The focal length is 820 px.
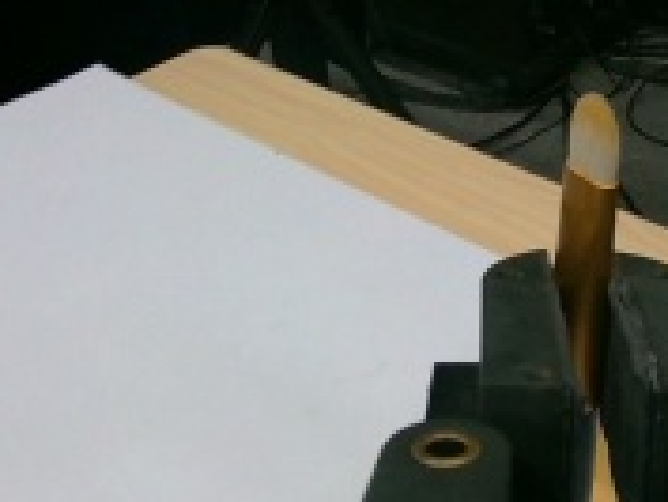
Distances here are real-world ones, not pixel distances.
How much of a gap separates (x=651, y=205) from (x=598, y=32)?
59.8 cm

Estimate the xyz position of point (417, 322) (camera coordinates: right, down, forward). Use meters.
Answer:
(0.044, 0.037, 0.426)

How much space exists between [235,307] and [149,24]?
4.036ft

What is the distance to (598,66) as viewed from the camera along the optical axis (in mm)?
1864

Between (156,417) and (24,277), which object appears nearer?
(156,417)

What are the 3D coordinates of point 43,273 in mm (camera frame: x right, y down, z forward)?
(-156, 13, 495)

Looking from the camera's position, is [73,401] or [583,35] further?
[583,35]

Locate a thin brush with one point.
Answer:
(590, 224)

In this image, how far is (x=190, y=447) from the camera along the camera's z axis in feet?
1.271

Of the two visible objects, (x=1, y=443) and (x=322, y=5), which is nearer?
(x=1, y=443)

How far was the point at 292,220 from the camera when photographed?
0.508 m

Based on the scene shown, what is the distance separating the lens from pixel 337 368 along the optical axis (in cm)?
41.1

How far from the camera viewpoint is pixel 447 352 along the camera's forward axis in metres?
0.406

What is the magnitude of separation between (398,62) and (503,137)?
0.326 m

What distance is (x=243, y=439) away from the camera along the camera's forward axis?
385 millimetres

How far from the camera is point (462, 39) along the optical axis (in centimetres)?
168.7

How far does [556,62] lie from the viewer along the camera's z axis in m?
1.739

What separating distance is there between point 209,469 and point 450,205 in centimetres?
23.9
